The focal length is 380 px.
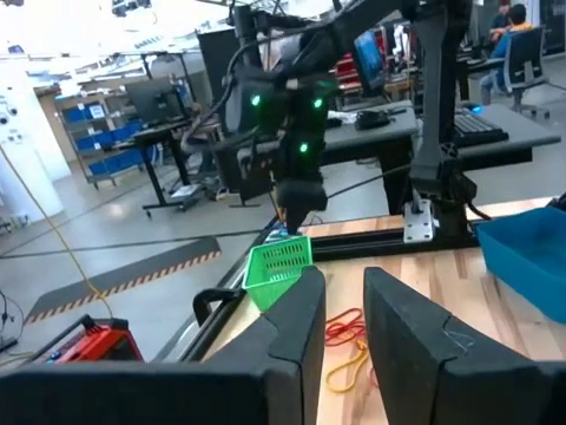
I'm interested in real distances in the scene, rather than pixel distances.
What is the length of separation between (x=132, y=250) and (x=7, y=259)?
1726mm

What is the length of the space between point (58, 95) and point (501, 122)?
6.097 metres

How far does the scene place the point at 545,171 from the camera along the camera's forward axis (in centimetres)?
278.0

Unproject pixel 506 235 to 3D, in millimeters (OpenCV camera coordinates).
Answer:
(343, 35, 560)

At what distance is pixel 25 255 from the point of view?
4294 millimetres

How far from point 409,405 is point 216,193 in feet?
15.295

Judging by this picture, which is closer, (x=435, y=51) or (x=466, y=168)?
(x=435, y=51)

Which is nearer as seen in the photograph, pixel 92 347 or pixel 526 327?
pixel 526 327

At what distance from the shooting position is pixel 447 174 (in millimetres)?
591

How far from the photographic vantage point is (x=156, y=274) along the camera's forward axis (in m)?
3.037

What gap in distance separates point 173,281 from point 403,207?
7.646 ft

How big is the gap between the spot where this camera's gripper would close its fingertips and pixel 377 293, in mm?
22

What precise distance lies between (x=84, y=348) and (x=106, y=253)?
2.433m

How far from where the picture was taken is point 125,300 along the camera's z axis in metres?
2.753

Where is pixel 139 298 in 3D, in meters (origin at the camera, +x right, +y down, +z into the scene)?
(-0.994, 0.597, 2.730)

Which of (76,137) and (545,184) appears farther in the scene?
(76,137)

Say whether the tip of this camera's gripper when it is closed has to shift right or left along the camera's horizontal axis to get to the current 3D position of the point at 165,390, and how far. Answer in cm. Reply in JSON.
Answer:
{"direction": "left", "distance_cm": 2.9}

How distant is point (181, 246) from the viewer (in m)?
3.497

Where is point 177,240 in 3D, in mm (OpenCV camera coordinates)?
(-980, 260, 3654)

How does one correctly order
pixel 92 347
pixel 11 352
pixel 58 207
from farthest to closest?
pixel 58 207
pixel 11 352
pixel 92 347

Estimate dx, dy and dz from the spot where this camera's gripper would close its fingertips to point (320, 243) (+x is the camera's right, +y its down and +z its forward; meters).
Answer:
(0.057, 0.042, 0.649)

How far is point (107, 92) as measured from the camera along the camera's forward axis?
5.486m

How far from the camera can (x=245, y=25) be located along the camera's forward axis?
3.478 ft

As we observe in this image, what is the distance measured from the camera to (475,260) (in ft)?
1.926

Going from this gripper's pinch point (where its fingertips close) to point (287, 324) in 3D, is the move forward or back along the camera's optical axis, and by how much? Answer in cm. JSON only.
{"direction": "back", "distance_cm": 3.7}

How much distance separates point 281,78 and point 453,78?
0.277 meters

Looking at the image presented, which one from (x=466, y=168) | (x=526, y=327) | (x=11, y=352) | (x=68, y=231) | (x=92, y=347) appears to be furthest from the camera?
(x=68, y=231)
